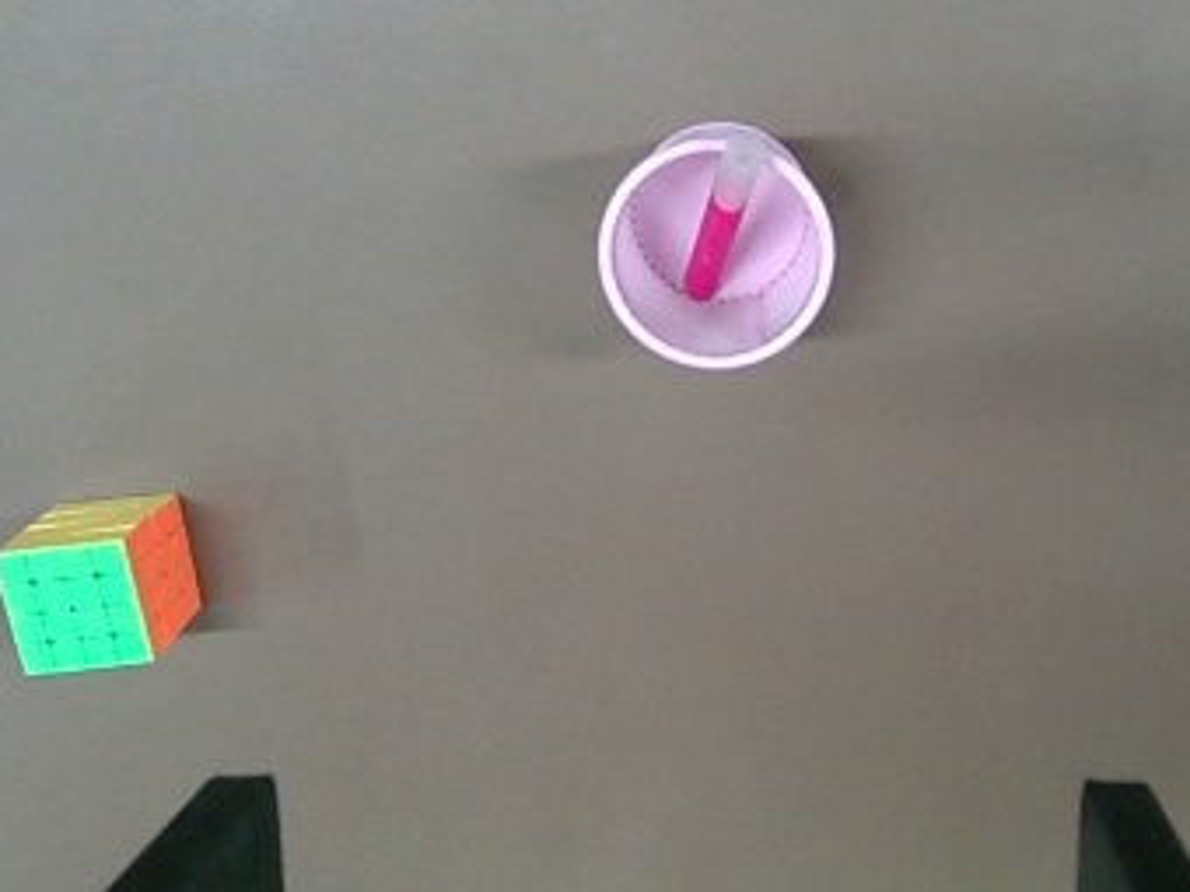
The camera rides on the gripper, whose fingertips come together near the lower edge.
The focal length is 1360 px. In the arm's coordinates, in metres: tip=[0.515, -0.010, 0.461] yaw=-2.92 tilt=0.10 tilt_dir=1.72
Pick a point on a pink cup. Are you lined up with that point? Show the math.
Pink cup: pixel (712, 337)
Spot straight below the gripper: (749, 308)
Offset right in the picture ~ -0.015 m
Offset up in the picture ~ -0.008 m
Picture right, in the arm's axes = (cos(yaw), sin(yaw)) = (cos(-2.92), sin(-2.92)) = (-0.976, -0.220)
Picture up, in the arm's axes = (-sin(yaw), cos(yaw)) = (0.220, -0.976)
Move = offset right * picture right + offset up * picture up = -0.015 * (-0.976, -0.220) + (-0.008) * (0.220, -0.976) = (0.013, 0.011) m
Goal = tip + move = (0.515, -0.010) + (0.013, 0.011) = (0.528, 0.001) m
Distance to move = sqrt(0.013**2 + 0.011**2) = 0.017 m
Lined up (within 0.02 m)? 0.017 < 0.02, so yes
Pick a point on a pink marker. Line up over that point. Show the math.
Pink marker: pixel (743, 159)
Spot straight below the gripper: (749, 308)
Offset right in the picture ~ 0.001 m
Offset up in the picture ~ 0.068 m
Picture right, in the arm's axes = (cos(yaw), sin(yaw)) = (cos(-2.92), sin(-2.92)) = (-0.976, -0.220)
Picture up, in the arm's axes = (-sin(yaw), cos(yaw)) = (0.220, -0.976)
Move = offset right * picture right + offset up * picture up = 0.001 * (-0.976, -0.220) + 0.068 * (0.220, -0.976) = (0.014, -0.067) m
Goal = tip + move = (0.515, -0.010) + (0.014, -0.067) = (0.529, -0.077) m
Distance to move = sqrt(0.014**2 + (-0.067)**2) = 0.068 m
Lined up already (within 0.02 m)? 0.068 >= 0.02, so no
